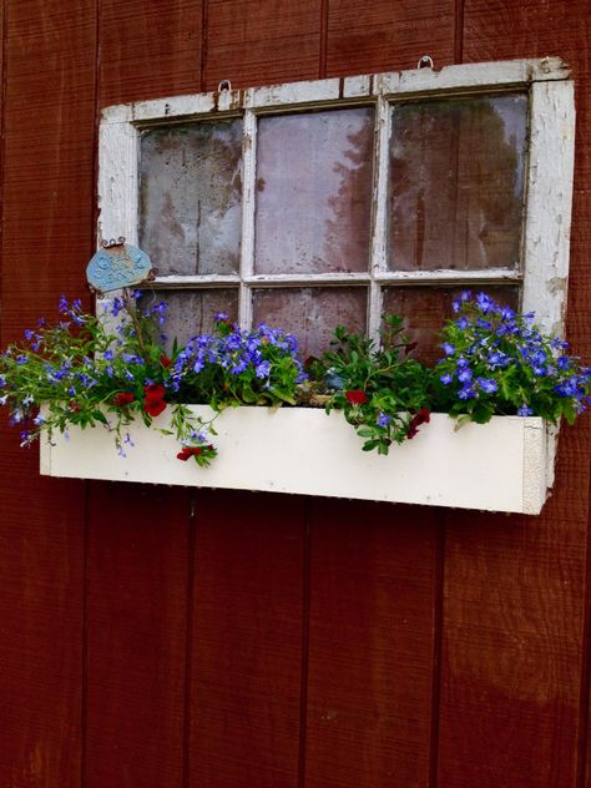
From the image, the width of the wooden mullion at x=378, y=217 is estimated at 0.02m.
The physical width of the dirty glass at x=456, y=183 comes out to 0.23m.
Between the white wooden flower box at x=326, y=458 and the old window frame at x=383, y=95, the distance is 0.62m.
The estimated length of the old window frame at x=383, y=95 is 0.78m.
